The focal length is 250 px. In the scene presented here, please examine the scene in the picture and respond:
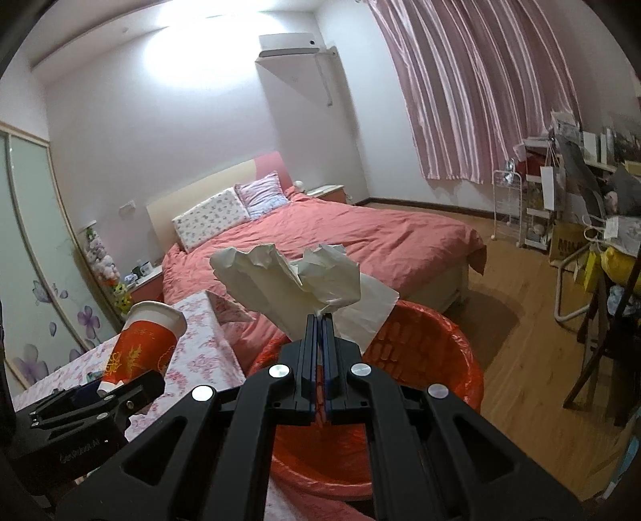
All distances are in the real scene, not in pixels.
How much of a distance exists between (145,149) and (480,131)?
2957 mm

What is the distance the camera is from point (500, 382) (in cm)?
70.1

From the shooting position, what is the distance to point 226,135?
2.099 metres

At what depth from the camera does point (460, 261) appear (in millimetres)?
982

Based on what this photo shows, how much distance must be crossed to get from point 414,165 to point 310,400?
9.005 ft

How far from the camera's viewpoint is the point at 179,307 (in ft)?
1.602

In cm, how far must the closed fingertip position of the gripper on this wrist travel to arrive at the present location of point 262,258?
5.3

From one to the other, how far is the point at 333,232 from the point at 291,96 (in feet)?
6.600

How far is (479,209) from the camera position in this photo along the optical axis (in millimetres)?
1987

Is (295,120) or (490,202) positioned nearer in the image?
(490,202)

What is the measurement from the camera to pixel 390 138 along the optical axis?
2465 mm

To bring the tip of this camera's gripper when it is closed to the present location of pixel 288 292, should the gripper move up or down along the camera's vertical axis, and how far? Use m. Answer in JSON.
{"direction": "up", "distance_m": 0.019}

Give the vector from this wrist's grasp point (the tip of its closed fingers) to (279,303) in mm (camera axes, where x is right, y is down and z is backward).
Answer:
(-24, -13, -6)

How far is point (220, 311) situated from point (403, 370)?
43.8cm

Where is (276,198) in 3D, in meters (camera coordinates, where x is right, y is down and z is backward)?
(-0.422, -0.600, -2.267)

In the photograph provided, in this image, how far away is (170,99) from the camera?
5.533ft

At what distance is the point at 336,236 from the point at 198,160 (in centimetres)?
168.8

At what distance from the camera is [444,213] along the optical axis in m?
2.279

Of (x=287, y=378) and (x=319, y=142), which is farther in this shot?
(x=319, y=142)

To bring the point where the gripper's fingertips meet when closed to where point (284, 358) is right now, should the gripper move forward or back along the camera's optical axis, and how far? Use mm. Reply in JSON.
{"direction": "back", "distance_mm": 39}

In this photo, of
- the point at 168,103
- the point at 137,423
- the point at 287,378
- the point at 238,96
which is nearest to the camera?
the point at 287,378

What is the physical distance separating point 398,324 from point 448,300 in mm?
926

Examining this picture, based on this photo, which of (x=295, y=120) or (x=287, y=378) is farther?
(x=295, y=120)

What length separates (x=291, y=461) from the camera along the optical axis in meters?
0.185

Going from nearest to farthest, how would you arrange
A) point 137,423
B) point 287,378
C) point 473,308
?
point 287,378 < point 137,423 < point 473,308

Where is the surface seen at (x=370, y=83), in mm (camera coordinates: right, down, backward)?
(558, -2014, -2228)

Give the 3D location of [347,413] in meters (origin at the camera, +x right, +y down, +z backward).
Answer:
(0.008, 0.047, -0.066)
